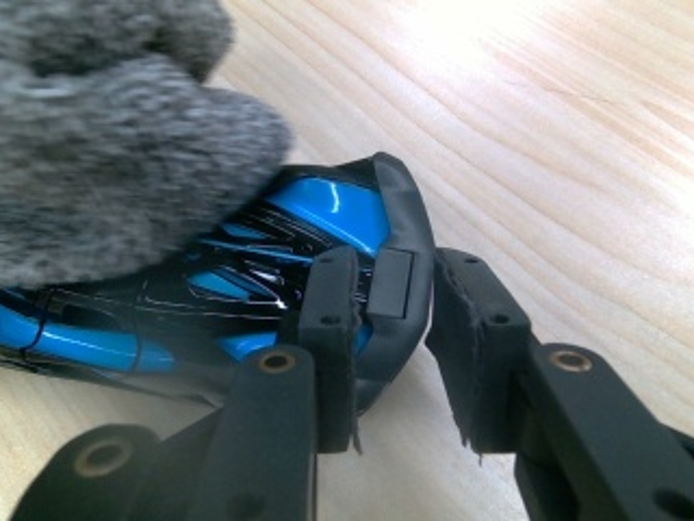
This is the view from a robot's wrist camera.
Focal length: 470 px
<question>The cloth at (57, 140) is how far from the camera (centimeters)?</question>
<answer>8.8 centimeters</answer>
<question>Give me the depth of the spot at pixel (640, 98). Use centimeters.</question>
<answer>17.7 centimeters</answer>
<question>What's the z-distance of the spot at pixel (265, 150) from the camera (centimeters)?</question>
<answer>9.1 centimeters</answer>
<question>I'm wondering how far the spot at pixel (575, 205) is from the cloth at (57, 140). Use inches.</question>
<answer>5.8 inches</answer>
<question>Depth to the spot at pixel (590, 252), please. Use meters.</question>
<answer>0.148 meters</answer>
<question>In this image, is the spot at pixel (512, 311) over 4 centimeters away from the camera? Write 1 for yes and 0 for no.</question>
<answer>1</answer>
